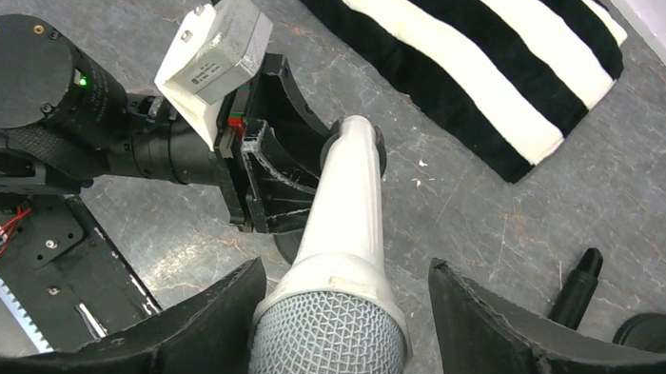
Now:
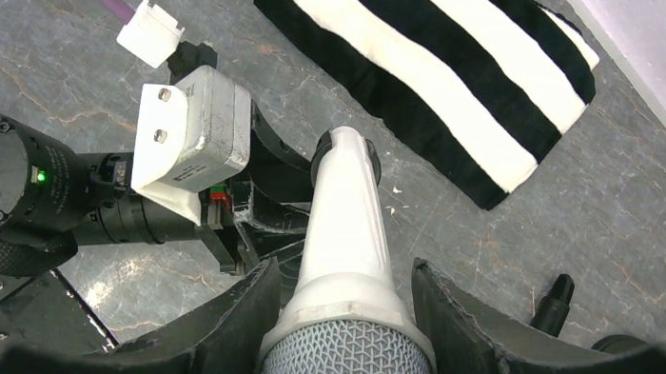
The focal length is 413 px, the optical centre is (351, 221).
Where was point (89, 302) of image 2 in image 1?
[133, 263]
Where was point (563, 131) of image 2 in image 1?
[590, 107]
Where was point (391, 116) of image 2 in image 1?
[418, 92]
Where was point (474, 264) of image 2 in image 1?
[499, 236]
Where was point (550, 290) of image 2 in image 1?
[578, 265]
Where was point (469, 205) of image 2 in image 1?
[494, 178]
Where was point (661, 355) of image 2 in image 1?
on the gripper
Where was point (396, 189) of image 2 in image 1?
[422, 163]
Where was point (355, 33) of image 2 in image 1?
[383, 13]
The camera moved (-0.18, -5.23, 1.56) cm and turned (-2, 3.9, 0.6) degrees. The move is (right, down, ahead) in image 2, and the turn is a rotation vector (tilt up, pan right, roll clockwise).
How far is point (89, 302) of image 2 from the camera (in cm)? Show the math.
Same point in image 1: (133, 263)
Lens distortion: small
With the camera's turn undone = (133, 263) rotated by (2, -3.9, -0.6) degrees = (97, 252)
Shift in y = 252 − 302 = -50 px
Pixels from centre = 252 − 221 = 31 px
Depth = (focal length × move down − pixels from centre × move ahead) / shift = (413 × (-5.23) − 31 × 1.56) / (-50) = (-2159.99 − 48.36) / (-50) = -2208.35 / (-50) = 44.2 cm
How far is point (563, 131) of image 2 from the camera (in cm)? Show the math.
Same point in image 1: (590, 107)
Lens distortion: small
With the camera's turn undone = (590, 107) rotated by (2, -3.9, -0.6) degrees = (555, 93)
Shift in y = 93 − 131 = -38 px
Pixels from centre = 93 − 221 = -128 px
Depth = (focal length × move down − pixels from centre × move ahead) / shift = (413 × (-5.23) − (-128) × 1.56) / (-38) = (-2159.99 − (-199.68)) / (-38) = -1960.31 / (-38) = 51.6 cm
